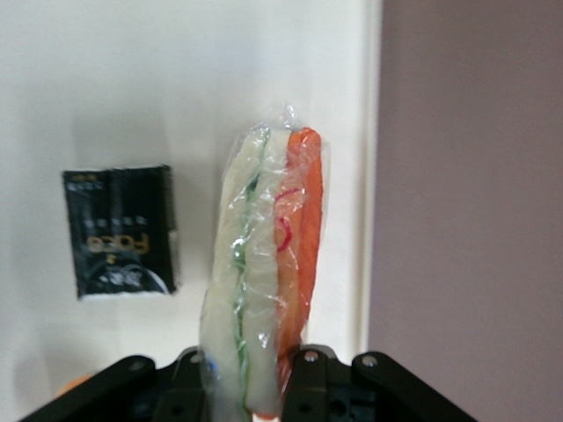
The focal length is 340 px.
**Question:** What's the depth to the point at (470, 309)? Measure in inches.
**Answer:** 9 inches.

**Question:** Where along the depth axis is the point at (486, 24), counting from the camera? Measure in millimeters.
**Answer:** 221 millimeters.

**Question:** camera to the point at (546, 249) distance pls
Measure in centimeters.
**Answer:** 24 centimeters.

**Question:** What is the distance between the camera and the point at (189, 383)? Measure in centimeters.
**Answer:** 10 centimeters.

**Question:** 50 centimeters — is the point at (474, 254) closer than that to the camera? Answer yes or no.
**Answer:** Yes.

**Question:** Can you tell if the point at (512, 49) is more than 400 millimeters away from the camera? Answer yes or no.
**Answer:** No.

